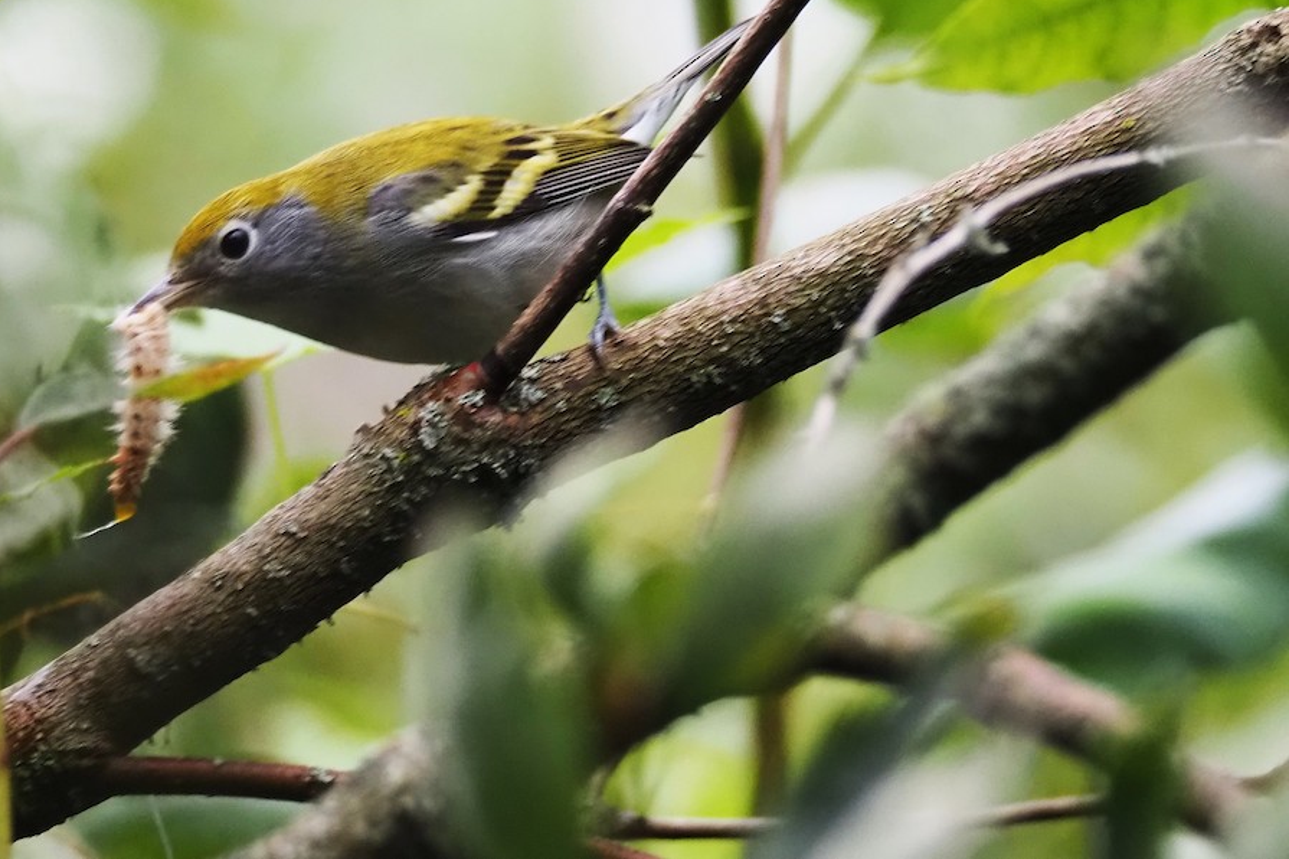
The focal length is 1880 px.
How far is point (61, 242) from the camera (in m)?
0.489
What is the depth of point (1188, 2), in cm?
37.3
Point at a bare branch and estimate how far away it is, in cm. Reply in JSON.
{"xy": [1018, 702], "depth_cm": 33.6}
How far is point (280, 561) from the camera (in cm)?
31.5
